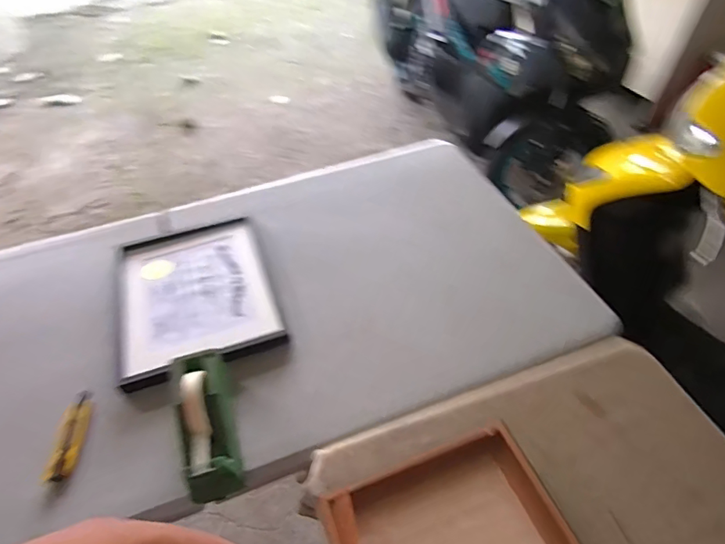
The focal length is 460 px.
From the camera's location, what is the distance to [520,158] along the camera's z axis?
6.869 ft

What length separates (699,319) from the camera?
4.784 feet

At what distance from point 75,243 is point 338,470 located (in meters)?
0.943

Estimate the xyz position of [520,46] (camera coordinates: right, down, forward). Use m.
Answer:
(0.642, -0.916, 1.866)

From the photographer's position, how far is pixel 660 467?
0.683 meters

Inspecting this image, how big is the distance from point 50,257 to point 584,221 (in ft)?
4.829

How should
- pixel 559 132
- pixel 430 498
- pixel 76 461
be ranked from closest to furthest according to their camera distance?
pixel 430 498
pixel 76 461
pixel 559 132

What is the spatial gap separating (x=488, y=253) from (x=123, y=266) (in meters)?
0.779

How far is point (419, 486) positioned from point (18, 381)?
1077 millimetres

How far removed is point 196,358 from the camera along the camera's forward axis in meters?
0.726

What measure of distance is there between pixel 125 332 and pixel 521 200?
1842 millimetres

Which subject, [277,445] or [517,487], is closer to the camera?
[517,487]

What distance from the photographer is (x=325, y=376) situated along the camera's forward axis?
32.64 inches

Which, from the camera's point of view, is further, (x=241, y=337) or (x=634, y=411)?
(x=241, y=337)

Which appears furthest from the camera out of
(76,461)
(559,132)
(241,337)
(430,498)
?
(559,132)

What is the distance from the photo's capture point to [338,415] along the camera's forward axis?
80.7cm

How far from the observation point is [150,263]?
0.973 meters

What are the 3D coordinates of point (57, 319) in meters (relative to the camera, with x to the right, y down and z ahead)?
(-0.798, 0.124, 1.201)

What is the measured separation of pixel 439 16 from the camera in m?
2.368

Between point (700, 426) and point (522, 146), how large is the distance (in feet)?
5.220

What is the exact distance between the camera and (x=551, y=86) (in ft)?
6.105

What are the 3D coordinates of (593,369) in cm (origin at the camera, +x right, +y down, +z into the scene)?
(39.7, 16.7, 78.8)
